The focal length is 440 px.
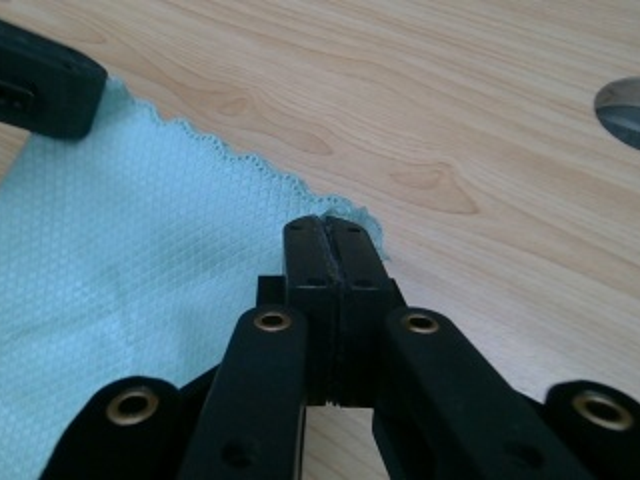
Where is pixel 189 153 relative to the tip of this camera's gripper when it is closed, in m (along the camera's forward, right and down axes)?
(0.014, -0.039, -0.032)

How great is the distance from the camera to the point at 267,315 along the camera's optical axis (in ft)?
0.239

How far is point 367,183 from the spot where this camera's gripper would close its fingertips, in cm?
8.6

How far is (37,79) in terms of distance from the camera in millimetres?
118

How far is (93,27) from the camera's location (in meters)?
0.259

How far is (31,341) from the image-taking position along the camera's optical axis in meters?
0.140

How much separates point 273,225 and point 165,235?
0.036 meters

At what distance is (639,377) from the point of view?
147 mm

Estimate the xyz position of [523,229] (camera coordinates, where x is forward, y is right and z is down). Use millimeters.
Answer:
(177, 79, -4)

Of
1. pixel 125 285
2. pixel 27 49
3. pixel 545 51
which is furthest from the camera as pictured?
pixel 545 51

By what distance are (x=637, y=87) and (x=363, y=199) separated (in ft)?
0.478

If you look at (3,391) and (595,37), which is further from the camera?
(595,37)

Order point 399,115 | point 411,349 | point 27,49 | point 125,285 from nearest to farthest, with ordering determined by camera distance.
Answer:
point 411,349, point 27,49, point 125,285, point 399,115

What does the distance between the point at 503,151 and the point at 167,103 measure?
0.165 m

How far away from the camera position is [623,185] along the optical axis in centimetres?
18.7

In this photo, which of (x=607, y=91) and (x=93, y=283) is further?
(x=607, y=91)

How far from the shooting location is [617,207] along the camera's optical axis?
181mm

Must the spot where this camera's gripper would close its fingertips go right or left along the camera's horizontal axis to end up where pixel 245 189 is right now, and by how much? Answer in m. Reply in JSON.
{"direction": "left", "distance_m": 0.021}

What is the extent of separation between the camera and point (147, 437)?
0.167 ft

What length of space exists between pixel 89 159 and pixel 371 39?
174mm

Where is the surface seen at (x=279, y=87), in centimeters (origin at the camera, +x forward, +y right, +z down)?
(22.4, -2.2, -7.9)

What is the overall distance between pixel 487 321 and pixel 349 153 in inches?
3.62

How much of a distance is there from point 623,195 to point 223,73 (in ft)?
0.638

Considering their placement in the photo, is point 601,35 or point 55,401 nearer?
point 55,401

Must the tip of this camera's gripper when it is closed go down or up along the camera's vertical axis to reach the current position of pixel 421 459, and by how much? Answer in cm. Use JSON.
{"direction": "down", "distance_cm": 2.5}

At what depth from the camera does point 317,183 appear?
192mm

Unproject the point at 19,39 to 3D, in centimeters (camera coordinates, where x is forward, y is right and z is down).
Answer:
(11.6, -8.5, -5.7)
